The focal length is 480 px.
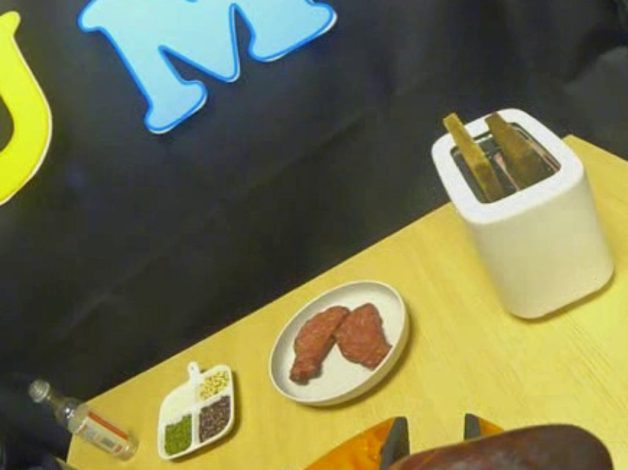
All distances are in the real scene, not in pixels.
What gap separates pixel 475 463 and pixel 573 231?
14.41 inches

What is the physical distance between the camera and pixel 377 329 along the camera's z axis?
0.567m

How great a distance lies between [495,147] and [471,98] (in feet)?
1.399

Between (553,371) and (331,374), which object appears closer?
(553,371)

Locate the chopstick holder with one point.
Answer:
[530, 229]

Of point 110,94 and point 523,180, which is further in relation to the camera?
point 110,94

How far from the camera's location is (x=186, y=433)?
2.001 ft

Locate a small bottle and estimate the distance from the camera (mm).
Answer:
(85, 420), 614 mm

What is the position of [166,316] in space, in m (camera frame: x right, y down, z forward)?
(-0.304, 0.181, 0.894)

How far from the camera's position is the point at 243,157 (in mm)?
805

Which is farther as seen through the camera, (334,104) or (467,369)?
(334,104)

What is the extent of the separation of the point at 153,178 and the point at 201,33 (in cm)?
29.7

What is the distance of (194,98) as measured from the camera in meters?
0.765

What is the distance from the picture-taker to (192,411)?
2.120 ft

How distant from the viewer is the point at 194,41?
73.6 centimetres

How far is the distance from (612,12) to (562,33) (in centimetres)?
13.4

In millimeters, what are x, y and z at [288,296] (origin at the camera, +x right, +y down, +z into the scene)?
(-47, 119, 798)

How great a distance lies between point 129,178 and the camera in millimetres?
792

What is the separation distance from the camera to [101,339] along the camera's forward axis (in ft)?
2.930
